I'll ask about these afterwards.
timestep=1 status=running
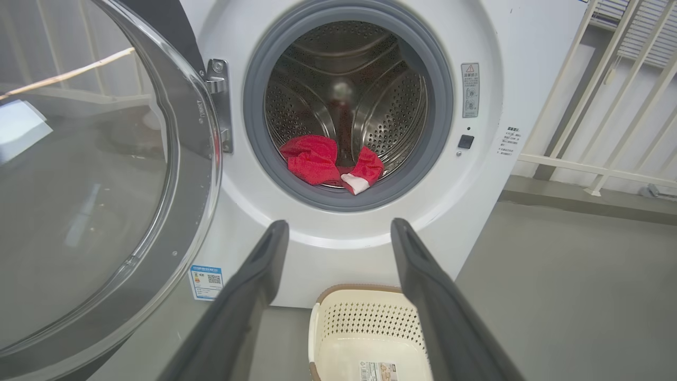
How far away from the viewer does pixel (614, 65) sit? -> 1146 mm
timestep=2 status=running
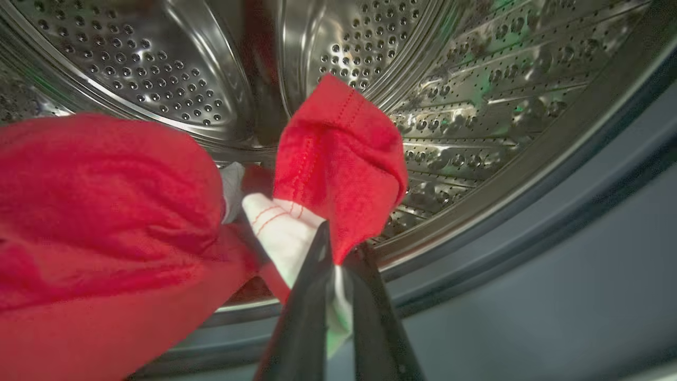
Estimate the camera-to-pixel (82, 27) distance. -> 239 mm
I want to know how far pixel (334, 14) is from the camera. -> 286 mm
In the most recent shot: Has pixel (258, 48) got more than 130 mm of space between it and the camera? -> Yes
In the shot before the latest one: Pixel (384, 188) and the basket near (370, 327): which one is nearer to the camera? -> Pixel (384, 188)
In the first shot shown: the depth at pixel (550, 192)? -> 1413 mm
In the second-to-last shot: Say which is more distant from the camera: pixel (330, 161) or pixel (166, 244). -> Pixel (330, 161)
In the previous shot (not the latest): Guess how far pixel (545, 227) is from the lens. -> 1223 mm
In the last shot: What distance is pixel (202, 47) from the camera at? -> 283 mm
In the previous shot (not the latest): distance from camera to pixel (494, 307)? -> 756 mm
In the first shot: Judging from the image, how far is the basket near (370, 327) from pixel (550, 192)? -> 1418 mm
